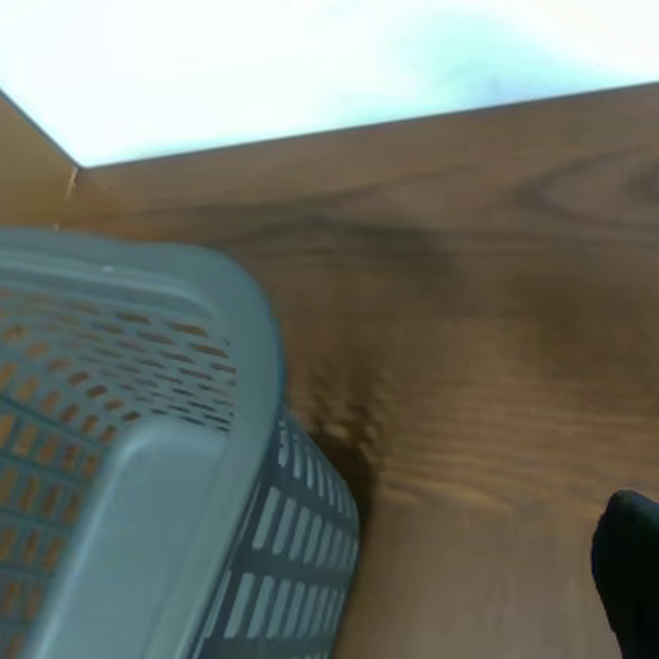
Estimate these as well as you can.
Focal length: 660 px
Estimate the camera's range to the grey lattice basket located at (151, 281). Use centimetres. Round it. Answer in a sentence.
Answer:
The grey lattice basket located at (151, 281) appears at a camera distance of 29 centimetres.
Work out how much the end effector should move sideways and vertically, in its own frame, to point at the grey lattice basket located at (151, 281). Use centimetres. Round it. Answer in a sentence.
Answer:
In the gripper's frame, pointing the fingers straight at the grey lattice basket located at (151, 281) calls for a shift of 5 centimetres to the left and 5 centimetres down.
